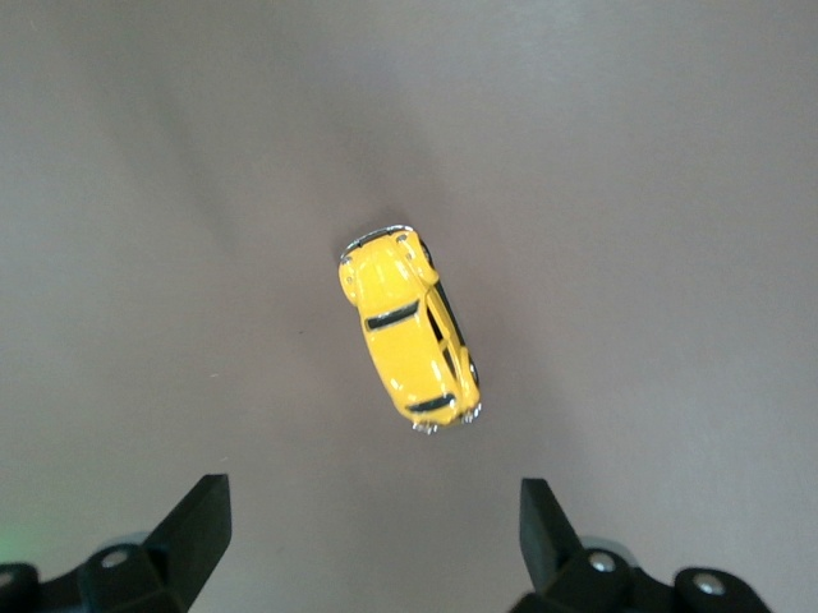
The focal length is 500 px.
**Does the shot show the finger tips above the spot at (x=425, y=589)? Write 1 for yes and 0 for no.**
1

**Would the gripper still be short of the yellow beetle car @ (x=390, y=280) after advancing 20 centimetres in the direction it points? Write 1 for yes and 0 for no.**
0

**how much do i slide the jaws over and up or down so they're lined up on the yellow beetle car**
right by 0.1 centimetres, then up by 6.4 centimetres

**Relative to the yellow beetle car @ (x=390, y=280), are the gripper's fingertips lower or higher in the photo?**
lower

